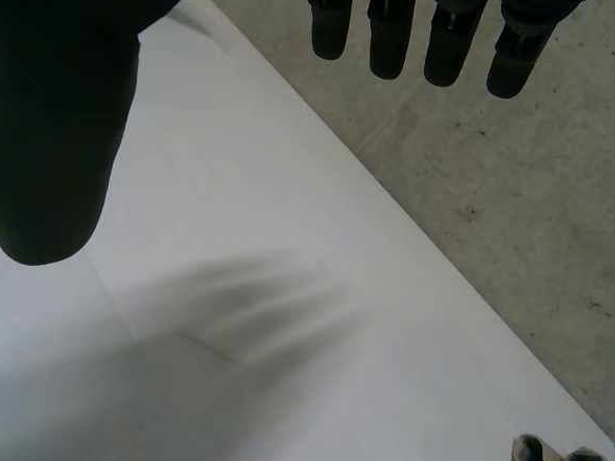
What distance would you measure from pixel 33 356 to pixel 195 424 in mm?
72

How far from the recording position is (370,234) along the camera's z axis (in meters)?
0.490

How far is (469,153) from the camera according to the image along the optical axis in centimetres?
62.4

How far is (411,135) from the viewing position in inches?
26.35

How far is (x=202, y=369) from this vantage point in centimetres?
20.8

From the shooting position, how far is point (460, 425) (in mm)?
323

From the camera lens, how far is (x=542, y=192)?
1.887 ft

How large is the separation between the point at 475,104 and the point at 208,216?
48.3 cm

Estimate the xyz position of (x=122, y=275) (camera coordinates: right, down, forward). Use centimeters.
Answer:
(-9.6, 2.4, 21.8)

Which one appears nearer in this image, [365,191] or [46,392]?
[46,392]

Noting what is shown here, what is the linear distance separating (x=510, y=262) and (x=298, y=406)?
48.2cm

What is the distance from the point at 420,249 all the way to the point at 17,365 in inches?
19.92

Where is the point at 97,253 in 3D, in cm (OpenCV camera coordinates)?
(-11.0, 1.2, 21.7)

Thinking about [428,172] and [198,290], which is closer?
[198,290]

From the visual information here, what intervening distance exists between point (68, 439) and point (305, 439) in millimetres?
114

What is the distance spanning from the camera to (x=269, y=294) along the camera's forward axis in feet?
0.934

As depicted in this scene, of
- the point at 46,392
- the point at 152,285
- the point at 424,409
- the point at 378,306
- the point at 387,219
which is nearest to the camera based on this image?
the point at 46,392

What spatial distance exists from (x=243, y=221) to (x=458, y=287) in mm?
371

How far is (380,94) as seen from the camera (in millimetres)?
694

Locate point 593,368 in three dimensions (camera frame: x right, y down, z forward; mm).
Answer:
(387, 187, 555)

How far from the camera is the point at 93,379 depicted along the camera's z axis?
0.171m

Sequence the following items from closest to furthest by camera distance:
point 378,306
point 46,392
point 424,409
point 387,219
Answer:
1. point 46,392
2. point 424,409
3. point 378,306
4. point 387,219

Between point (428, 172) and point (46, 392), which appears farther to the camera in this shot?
point (428, 172)
